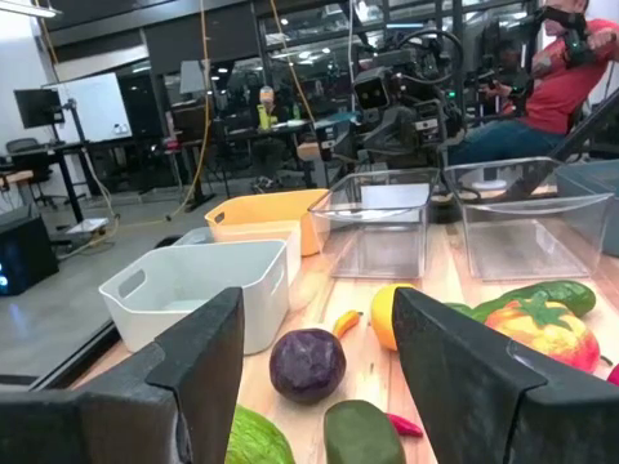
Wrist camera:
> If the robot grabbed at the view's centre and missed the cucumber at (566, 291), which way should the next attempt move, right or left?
right
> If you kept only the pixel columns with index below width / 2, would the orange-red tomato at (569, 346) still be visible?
no
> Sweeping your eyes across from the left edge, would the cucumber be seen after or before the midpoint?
after
